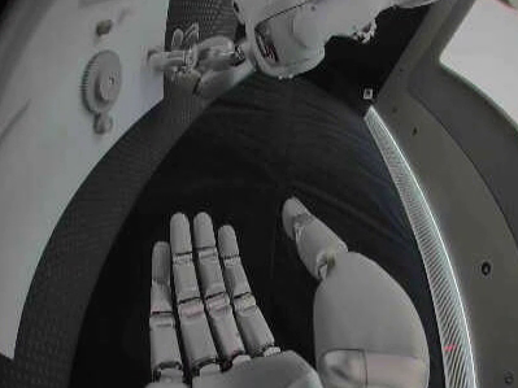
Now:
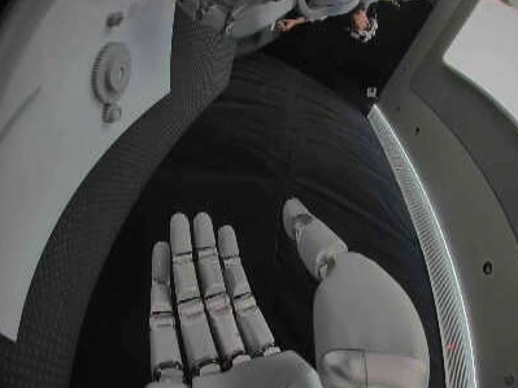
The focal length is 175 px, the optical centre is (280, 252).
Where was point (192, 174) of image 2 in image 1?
[189, 180]
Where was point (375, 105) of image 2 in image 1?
[372, 107]
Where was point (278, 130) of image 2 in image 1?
[275, 134]
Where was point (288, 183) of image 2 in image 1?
[287, 186]
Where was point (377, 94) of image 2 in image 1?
[373, 95]
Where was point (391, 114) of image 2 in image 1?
[388, 116]
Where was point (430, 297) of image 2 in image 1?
[429, 299]
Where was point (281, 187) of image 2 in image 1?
[279, 190]
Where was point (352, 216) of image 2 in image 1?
[350, 219]
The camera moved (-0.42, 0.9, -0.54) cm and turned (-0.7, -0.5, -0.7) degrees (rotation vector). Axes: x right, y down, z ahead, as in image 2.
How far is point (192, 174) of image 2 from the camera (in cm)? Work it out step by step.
Same point in image 1: (189, 180)
Lens distortion: too large to triangulate
Depth by eye ≈ 80.2 cm
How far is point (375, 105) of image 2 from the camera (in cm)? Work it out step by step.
Same point in image 1: (372, 107)
Lens distortion: too large to triangulate
Depth by eye ≈ 197.9 cm
